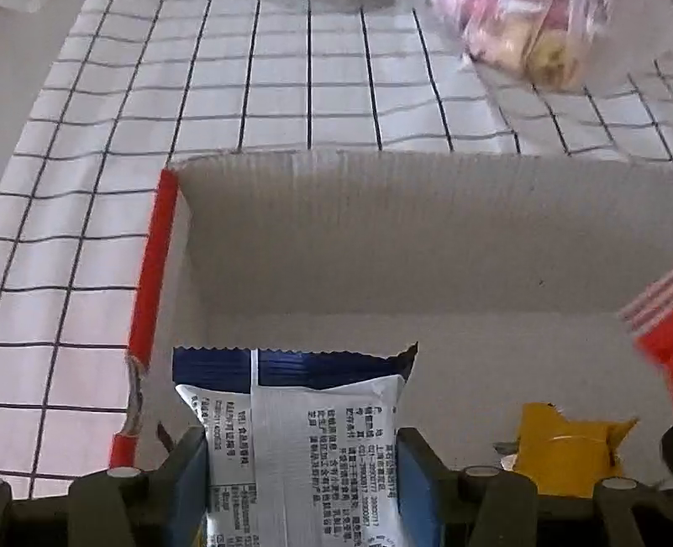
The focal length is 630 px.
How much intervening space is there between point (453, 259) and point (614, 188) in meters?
0.086

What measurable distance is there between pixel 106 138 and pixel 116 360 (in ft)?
0.603

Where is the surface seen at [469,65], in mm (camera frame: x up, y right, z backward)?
(168, 108, -480)

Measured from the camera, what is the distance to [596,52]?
1.460 feet

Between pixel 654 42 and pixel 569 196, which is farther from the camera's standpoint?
pixel 654 42

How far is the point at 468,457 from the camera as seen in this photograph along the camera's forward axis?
291 mm

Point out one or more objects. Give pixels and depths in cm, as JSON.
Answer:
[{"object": "yellow snack pack", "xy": [570, 447], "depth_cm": 25.2}, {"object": "checked tablecloth", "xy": [310, 86], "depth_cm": 46.3}]

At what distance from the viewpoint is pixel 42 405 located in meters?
0.300

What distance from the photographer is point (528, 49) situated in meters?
0.455

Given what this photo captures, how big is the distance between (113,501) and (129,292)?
0.273 meters

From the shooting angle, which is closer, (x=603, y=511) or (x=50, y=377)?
(x=603, y=511)

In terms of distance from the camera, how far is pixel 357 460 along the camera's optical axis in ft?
0.456

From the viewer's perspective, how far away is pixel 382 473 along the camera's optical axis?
0.137 m

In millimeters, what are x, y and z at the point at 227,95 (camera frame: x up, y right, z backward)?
(135, -81, -456)

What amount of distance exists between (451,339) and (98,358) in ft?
0.621

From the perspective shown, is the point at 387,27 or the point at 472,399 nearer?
the point at 472,399

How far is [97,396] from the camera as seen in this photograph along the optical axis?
305mm

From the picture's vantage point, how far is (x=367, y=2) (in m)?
0.533
